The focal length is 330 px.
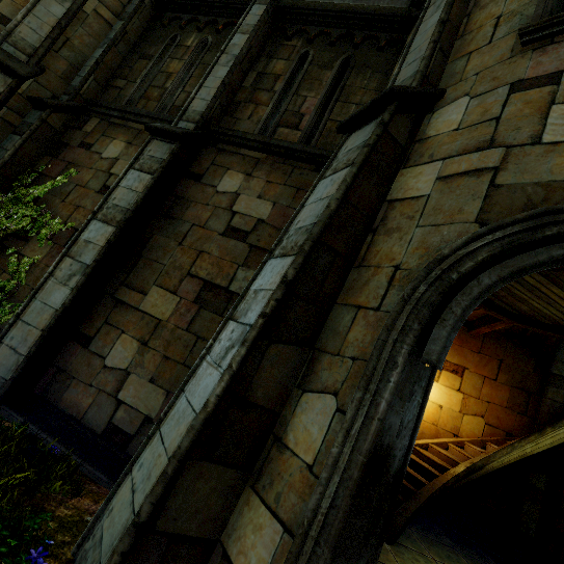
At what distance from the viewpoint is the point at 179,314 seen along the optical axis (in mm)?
5400

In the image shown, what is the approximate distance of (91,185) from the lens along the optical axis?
23.2 feet

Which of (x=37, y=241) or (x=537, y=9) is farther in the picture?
(x=37, y=241)

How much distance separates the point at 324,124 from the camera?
632 centimetres

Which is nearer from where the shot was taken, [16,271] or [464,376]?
[16,271]

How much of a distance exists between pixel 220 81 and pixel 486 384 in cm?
1068

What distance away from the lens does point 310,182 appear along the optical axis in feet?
19.4

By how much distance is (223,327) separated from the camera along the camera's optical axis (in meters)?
3.54

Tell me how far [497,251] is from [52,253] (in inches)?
284

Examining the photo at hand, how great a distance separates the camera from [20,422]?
491 cm

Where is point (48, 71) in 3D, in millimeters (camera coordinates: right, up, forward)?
(-5317, 4840, 7785)

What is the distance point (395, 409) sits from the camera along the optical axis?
2427mm

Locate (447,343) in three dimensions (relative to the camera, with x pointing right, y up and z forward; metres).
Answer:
(1.30, -0.48, 2.55)

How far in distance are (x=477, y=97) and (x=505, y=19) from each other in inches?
48.0

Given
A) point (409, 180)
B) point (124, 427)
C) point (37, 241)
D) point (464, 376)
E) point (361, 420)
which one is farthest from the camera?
point (464, 376)

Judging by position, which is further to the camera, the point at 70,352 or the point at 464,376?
the point at 464,376

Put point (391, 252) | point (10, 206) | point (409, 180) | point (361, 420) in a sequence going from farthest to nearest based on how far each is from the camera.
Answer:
point (10, 206) > point (409, 180) > point (391, 252) > point (361, 420)

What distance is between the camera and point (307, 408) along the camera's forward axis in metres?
2.84

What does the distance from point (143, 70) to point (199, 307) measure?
6686 mm

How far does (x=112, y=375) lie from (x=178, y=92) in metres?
6.23

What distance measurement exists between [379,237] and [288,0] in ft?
23.5

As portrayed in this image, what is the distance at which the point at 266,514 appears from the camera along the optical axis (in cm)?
260

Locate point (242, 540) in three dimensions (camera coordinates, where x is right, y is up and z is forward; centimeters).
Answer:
(-29, -198, 264)
